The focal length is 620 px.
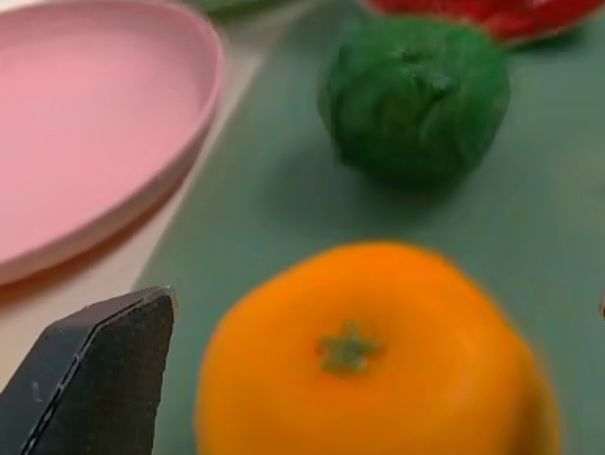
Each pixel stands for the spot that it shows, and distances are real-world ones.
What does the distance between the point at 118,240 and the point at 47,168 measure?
66mm

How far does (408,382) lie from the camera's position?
10.4cm

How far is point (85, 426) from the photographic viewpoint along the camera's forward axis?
0.225 feet

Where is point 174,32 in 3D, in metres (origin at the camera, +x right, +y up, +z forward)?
(-0.065, 0.100, 0.324)

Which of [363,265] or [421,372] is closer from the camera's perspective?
[421,372]

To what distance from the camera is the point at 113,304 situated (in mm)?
86

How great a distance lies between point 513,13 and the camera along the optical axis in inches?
10.66

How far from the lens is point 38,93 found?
32.8 centimetres

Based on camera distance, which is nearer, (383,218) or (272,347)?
(272,347)

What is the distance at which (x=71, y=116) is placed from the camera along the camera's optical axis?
305mm

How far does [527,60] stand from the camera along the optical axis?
0.273 meters

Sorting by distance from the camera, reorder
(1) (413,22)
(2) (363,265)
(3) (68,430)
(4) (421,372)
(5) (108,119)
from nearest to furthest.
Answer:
(3) (68,430) → (4) (421,372) → (2) (363,265) → (1) (413,22) → (5) (108,119)

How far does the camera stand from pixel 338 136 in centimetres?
21.2

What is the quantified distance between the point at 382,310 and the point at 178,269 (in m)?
0.120

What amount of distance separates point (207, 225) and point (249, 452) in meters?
0.134

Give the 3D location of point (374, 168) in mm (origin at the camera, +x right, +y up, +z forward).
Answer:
(25, 20, 213)

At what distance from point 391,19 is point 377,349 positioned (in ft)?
0.441

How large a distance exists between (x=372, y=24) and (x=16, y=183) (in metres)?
0.171

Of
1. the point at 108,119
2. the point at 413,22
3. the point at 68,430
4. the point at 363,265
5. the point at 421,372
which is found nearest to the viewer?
the point at 68,430

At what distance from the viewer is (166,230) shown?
23.6 cm

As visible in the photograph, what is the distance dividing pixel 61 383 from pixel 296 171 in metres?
0.185

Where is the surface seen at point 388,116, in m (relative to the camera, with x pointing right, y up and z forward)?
(0.028, 0.036, 0.198)

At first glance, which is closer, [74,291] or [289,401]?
[289,401]
